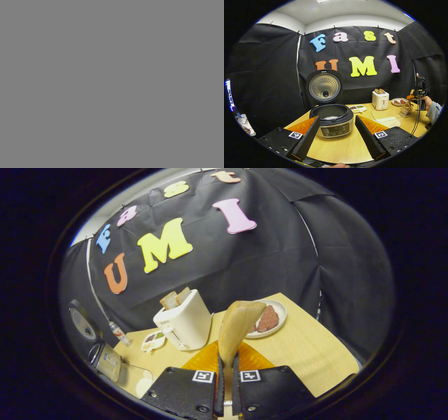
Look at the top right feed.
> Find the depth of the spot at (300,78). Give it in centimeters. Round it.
98 centimetres
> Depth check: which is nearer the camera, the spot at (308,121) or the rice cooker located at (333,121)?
The spot at (308,121)
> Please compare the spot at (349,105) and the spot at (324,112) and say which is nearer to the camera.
The spot at (324,112)
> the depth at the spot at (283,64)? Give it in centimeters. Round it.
77 centimetres
